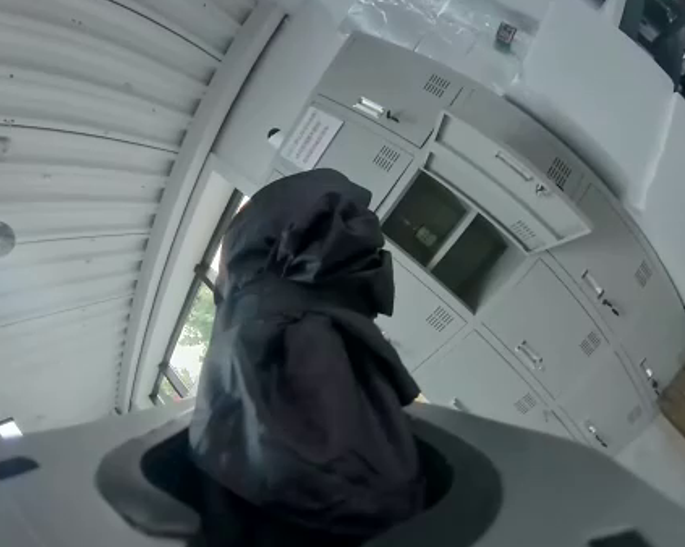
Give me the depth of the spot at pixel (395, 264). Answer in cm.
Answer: 78.8 centimetres
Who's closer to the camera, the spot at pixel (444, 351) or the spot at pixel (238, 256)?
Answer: The spot at pixel (238, 256)
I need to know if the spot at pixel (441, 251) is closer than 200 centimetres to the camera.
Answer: Yep
